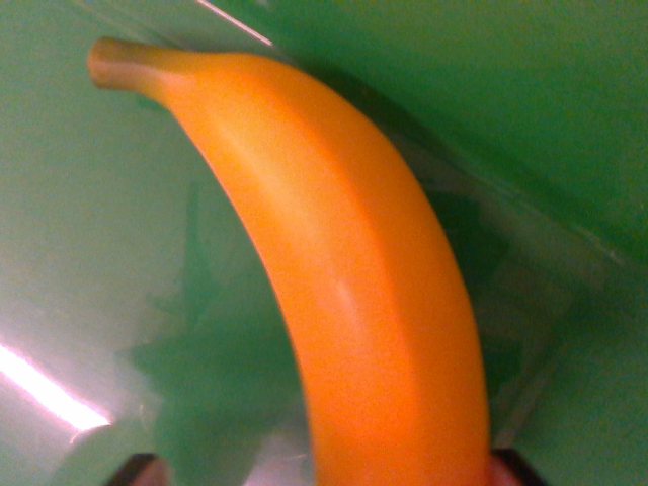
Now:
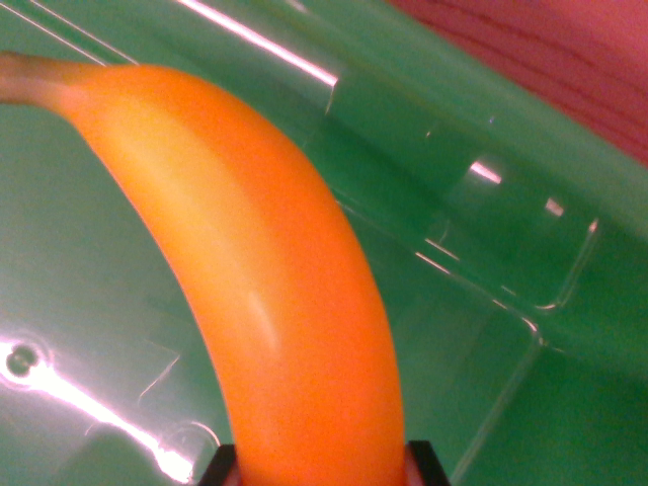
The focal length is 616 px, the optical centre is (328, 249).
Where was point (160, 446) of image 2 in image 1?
out of view
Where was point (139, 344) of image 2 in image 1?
[90, 360]
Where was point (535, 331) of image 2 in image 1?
out of view
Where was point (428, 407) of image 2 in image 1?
[556, 462]
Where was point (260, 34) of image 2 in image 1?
out of view
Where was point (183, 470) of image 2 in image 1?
out of view
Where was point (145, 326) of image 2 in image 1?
[99, 330]
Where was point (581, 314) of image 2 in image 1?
out of view
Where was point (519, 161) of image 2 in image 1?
moved
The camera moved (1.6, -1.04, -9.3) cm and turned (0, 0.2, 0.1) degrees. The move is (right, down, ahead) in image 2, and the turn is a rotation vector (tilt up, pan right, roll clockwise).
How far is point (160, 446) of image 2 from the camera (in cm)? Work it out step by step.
In image 1: out of view, so can't triangulate
Estimated depth ~ 24.7 cm
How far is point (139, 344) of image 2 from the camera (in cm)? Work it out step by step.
In image 1: (90, 360)
Lens distortion: small
With the camera's turn undone = (90, 360) rotated by (0, -0.2, -0.1) degrees = (88, 361)
Parallax in x = 88 - 139 = -51 px
Pixels from centre = 88 - 328 = -240 px
Depth = (focal length * move right - pixels from centre * move ahead) / parallax = (616 * 1.6 - (-240) * (-9.3)) / (-51) = (985.6 - 2232) / (-51) = -1246.4 / (-51) = 24.4 cm
